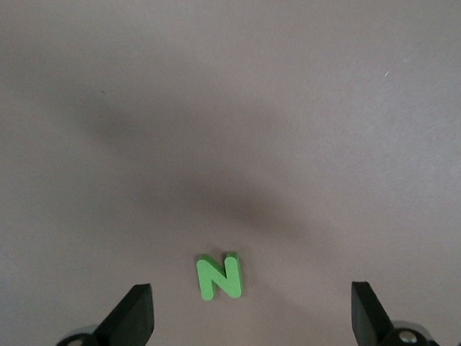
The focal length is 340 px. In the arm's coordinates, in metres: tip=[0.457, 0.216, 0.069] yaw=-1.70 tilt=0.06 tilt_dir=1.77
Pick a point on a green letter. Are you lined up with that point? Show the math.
Green letter: pixel (213, 275)
Where the gripper would land: (264, 235)
Offset right in the picture ≈ -0.037 m
Offset up in the picture ≈ -0.027 m
Picture right, in the arm's axes = (cos(yaw), sin(yaw)) = (cos(-1.70), sin(-1.70)) = (-0.129, -0.992)
Picture up, in the arm's axes = (-sin(yaw), cos(yaw)) = (0.992, -0.129)
Move = offset right × picture right + offset up × picture up = -0.037 × (-0.129, -0.992) + (-0.027) × (0.992, -0.129) = (-0.022, 0.040) m
Target = tip + move = (0.457, 0.216) + (-0.022, 0.040) = (0.435, 0.256) m
Distance to move = √((-0.022)² + 0.040²) = 0.046 m
Lined up (within 0.02 m)? 0.046 ≥ 0.02, so no
